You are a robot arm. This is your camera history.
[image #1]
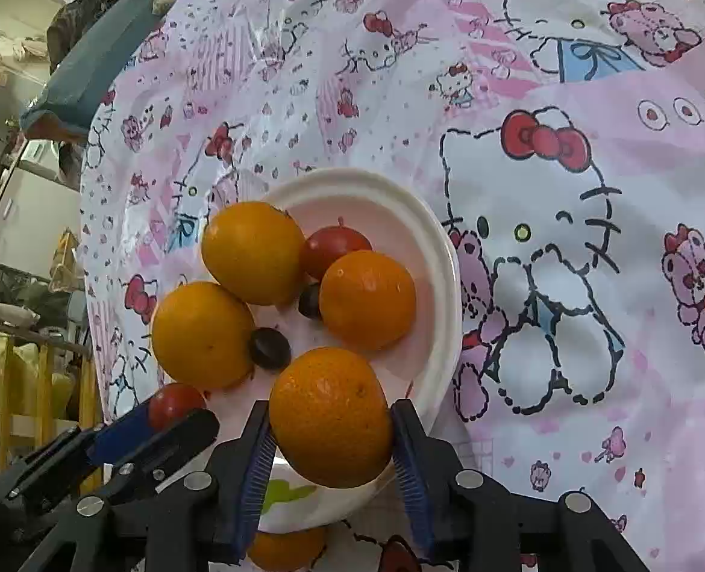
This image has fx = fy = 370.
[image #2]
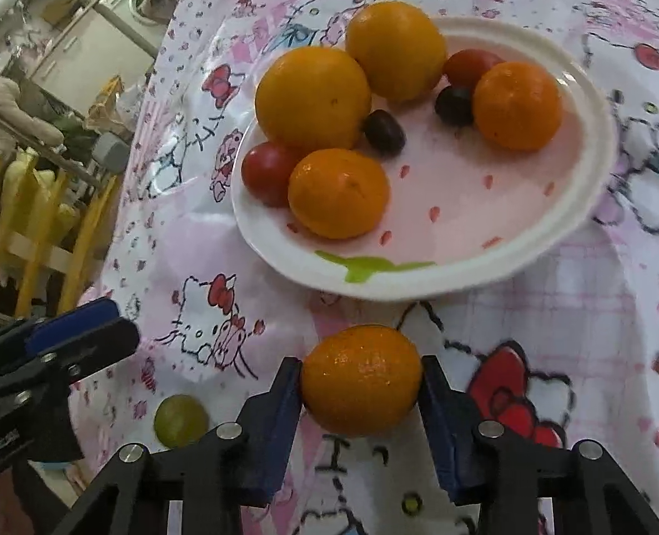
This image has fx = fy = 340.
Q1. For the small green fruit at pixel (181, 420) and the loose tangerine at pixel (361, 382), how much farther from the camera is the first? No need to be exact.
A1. 2 inches

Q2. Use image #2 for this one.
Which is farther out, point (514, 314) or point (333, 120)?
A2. point (333, 120)

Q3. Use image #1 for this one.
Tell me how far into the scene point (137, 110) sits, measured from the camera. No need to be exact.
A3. 15 inches

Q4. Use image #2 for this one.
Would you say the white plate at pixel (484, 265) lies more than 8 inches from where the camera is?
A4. no

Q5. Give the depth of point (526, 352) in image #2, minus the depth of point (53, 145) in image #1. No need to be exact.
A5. -68 inches

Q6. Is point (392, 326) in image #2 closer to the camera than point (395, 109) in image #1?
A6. yes

